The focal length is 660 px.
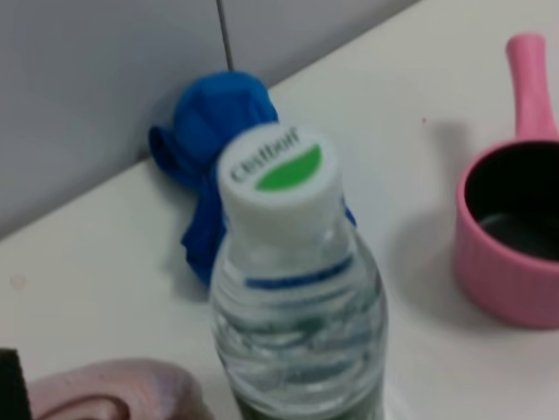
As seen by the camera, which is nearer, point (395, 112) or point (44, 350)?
point (44, 350)

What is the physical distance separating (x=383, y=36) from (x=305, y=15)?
2.40 inches

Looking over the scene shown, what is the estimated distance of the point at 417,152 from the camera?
418 millimetres

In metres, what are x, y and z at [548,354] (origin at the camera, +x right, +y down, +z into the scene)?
(0.127, 0.069, 0.320)

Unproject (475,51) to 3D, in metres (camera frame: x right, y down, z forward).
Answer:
(0.140, -0.113, 0.482)

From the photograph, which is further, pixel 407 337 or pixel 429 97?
pixel 429 97

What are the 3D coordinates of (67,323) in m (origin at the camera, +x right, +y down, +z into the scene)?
(-0.111, 0.059, 0.350)

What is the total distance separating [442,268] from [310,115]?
0.150 metres

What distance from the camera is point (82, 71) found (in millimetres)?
390

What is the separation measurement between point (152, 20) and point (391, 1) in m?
0.227

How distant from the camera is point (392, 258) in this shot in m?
0.365

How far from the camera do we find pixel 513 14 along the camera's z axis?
0.507m

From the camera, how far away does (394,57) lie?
0.488 m

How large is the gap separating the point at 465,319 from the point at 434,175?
0.102 m

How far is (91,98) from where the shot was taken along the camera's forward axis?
0.403 metres

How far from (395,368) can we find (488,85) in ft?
0.740

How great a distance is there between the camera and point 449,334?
1.083 feet

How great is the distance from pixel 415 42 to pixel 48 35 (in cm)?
26.4

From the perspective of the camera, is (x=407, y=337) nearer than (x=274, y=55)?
Yes

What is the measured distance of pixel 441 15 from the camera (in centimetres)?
51.6

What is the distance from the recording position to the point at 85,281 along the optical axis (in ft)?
1.208
